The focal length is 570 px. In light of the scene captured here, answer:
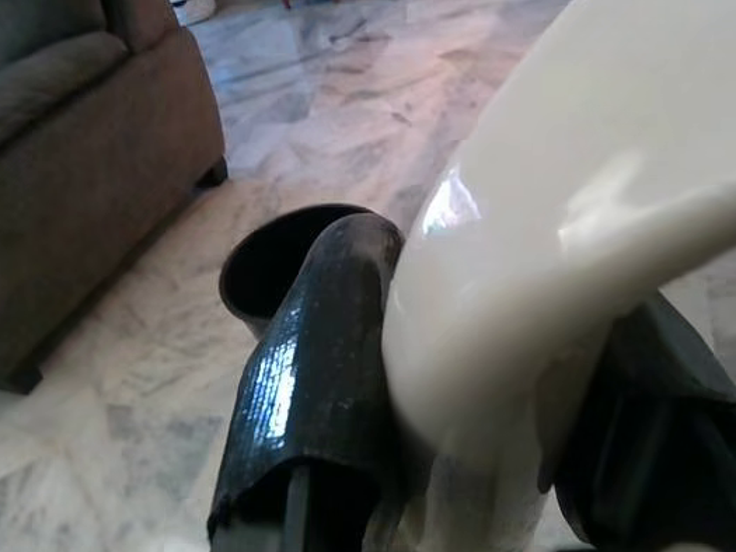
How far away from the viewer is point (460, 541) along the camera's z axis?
7.6cm

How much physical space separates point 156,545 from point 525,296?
1.01 m

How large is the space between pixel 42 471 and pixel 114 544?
0.791ft

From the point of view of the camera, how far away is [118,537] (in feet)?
3.09

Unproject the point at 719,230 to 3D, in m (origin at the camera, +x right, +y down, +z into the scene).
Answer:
(0.034, -0.004, 0.054)

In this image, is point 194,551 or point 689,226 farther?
point 194,551

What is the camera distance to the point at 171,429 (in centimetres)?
106.2

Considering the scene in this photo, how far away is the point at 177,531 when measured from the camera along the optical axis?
3.020 feet

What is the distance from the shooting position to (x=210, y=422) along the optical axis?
1.05 m

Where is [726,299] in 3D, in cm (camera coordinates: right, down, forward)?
(62.2, 4.0, 96.8)

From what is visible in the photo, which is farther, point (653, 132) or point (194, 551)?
point (194, 551)

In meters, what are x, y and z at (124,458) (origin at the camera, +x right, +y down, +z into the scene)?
(-0.431, 0.323, 1.044)

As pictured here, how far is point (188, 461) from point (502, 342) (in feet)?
3.41

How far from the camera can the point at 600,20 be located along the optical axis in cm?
6.2

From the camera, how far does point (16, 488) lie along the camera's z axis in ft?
3.48

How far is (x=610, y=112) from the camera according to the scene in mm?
59

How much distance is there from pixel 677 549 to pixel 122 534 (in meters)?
1.04

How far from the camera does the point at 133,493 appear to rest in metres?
0.99

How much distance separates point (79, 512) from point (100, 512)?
0.133ft

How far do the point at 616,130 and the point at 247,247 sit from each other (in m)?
0.93
